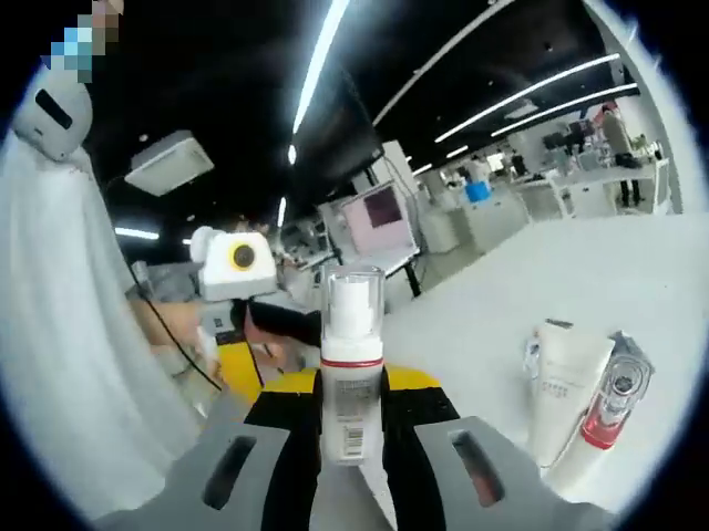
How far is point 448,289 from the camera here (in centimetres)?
69.2

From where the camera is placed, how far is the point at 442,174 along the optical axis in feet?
17.176

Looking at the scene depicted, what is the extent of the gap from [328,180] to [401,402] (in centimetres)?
85.1

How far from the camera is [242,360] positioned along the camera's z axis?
0.406 ft

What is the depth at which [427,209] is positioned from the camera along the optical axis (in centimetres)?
415.7

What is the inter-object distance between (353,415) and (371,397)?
0.045 ft

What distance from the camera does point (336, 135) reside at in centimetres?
66.5

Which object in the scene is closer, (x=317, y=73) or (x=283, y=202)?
(x=317, y=73)

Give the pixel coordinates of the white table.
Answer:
[620, 277]

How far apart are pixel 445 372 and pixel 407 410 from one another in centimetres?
34.6

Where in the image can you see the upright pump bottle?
(351,375)

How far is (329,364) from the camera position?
9.6 cm

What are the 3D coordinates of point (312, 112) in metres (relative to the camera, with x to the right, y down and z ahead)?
(-0.141, -0.568, 0.722)

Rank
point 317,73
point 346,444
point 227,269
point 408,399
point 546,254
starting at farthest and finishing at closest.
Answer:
point 317,73
point 546,254
point 227,269
point 346,444
point 408,399

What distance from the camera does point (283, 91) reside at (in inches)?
79.41

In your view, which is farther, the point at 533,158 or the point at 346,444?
the point at 533,158

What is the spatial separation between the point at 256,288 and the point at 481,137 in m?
6.295

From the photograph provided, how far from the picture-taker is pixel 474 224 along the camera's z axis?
9.128 ft

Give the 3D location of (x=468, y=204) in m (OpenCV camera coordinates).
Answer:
(1.601, -0.854, 2.861)
